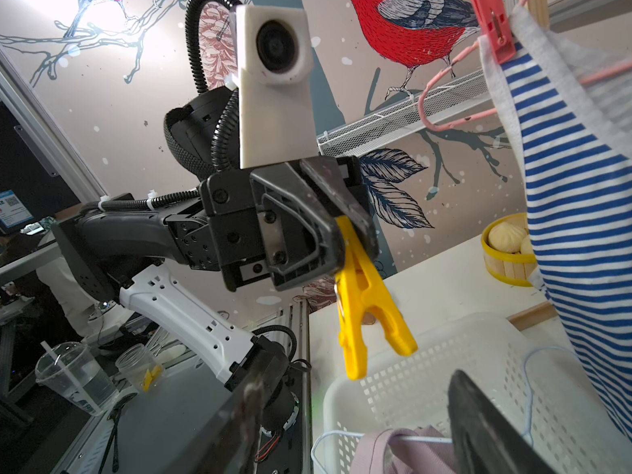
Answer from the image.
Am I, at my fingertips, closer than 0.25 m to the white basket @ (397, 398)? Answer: No
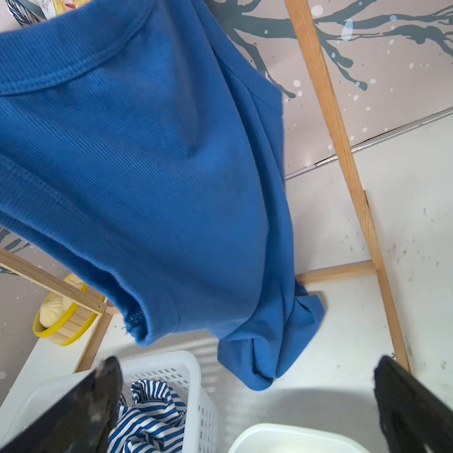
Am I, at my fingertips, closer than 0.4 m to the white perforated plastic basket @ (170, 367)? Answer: Yes
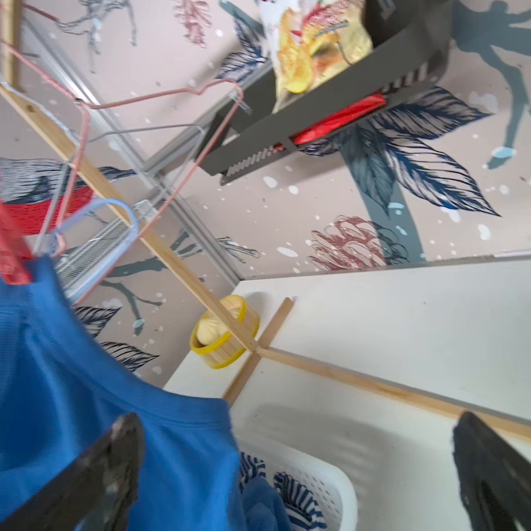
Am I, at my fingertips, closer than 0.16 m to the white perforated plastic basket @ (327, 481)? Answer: No
